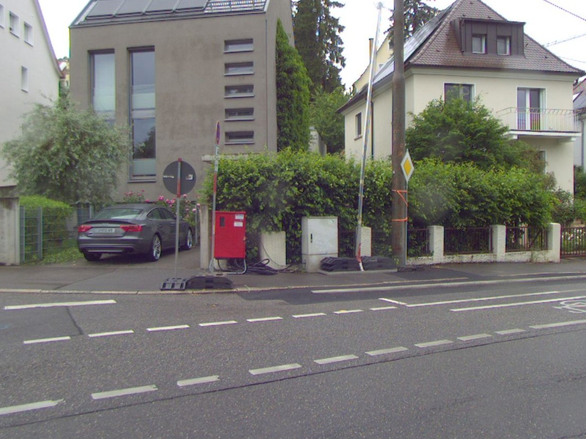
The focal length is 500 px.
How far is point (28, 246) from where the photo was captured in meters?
12.4

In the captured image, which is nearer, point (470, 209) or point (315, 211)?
point (315, 211)

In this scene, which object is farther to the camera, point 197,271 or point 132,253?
point 132,253

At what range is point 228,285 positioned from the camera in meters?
8.94

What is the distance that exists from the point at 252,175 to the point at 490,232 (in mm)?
7583

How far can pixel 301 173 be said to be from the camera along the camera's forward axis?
38.3ft

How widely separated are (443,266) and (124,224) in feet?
25.2

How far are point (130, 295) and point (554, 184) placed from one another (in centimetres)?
2372

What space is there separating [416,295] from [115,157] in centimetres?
1088

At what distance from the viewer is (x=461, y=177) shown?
1425cm

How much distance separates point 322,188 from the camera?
11873 mm

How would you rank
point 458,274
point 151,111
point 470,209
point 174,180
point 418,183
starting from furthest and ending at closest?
point 151,111, point 470,209, point 418,183, point 458,274, point 174,180

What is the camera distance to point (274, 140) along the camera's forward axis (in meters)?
20.5

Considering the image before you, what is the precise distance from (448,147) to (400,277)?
370 inches

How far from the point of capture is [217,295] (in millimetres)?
8592

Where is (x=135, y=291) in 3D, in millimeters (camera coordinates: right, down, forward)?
(-2635, 1149, 8324)

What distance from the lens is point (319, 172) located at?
11.7 m

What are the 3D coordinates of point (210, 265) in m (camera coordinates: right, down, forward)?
(-1.51, 0.81, 9.05)

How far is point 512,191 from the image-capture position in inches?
592

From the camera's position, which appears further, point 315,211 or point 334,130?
point 334,130

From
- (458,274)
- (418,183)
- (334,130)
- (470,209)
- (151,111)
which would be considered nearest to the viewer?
(458,274)

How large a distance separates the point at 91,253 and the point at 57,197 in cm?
360

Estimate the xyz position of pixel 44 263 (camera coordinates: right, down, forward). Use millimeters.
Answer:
(-5711, 963, 11330)
